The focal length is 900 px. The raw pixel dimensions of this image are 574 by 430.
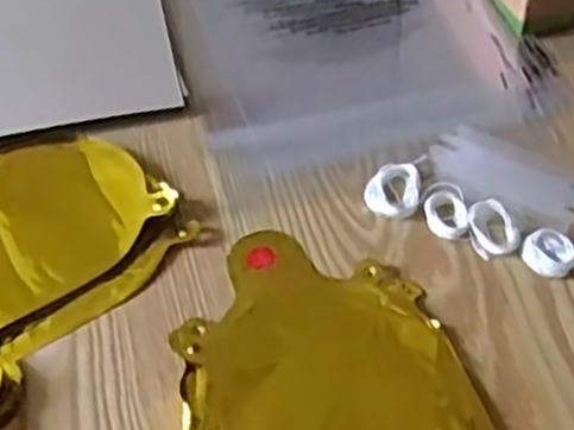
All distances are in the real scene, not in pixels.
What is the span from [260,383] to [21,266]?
0.141 meters

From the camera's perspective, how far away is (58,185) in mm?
509

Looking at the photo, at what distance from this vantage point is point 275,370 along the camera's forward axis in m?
0.435

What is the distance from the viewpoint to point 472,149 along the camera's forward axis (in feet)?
1.712

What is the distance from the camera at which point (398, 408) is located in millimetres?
411

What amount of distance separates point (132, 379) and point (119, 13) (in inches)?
10.95

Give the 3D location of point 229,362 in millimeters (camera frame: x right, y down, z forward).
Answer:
(-27, 72, 438)

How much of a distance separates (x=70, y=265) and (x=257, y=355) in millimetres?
112

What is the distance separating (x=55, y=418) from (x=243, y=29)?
0.294 metres

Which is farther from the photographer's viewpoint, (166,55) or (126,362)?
(166,55)

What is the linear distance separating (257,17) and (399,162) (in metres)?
0.165

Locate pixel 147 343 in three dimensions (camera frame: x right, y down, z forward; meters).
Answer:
(-0.067, 0.063, 0.447)

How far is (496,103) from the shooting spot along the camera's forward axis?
21.56 inches

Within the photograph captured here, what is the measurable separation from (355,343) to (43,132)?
0.764 feet

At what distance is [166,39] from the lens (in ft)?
1.962

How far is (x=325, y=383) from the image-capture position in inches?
16.82

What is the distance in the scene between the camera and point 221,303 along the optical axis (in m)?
0.461

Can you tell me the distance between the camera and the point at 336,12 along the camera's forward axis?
612 mm

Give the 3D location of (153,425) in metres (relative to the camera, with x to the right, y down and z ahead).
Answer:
(-0.061, 0.097, 0.419)

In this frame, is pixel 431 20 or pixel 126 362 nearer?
pixel 126 362

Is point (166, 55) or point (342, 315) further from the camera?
point (166, 55)
